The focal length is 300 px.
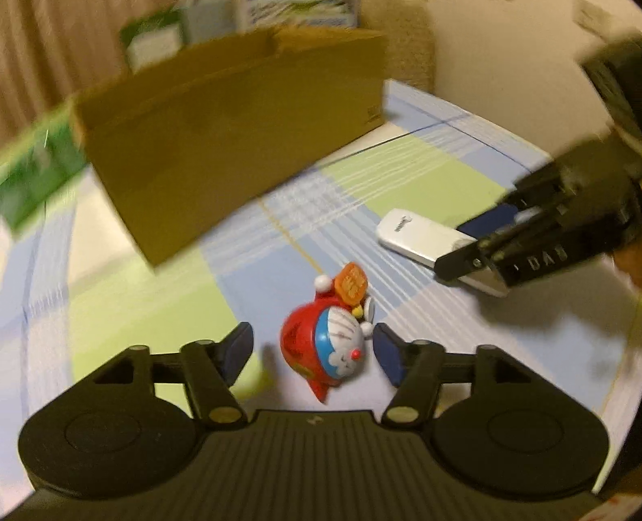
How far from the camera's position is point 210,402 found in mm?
65

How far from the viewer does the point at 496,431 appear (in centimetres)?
4.9

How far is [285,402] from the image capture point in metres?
0.163

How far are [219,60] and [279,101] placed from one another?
222 millimetres

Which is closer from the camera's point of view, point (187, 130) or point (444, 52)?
point (187, 130)

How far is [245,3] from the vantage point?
0.448 m

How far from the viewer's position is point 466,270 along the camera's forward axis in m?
0.182

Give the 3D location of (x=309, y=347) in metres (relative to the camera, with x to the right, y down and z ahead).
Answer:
(-0.005, 0.040, 0.136)

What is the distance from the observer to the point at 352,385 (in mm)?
168

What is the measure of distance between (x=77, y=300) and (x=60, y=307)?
2.4cm

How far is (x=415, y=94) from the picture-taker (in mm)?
464

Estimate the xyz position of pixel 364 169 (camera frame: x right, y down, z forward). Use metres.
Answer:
(0.047, -0.097, 0.311)

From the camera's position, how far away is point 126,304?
21.2 cm

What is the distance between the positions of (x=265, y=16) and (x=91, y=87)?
1024 millimetres

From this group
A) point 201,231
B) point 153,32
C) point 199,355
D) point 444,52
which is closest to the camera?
point 199,355

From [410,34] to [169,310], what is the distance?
93.0 centimetres

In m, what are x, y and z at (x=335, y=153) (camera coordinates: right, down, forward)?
(0.017, -0.123, 0.333)

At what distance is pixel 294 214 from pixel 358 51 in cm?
18.7

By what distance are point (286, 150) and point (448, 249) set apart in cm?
17.0

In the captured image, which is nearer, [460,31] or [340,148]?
[340,148]

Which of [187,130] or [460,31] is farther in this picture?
[460,31]

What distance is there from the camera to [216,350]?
0.101 m

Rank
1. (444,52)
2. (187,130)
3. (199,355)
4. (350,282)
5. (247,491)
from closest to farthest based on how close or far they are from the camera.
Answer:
(247,491), (199,355), (350,282), (187,130), (444,52)
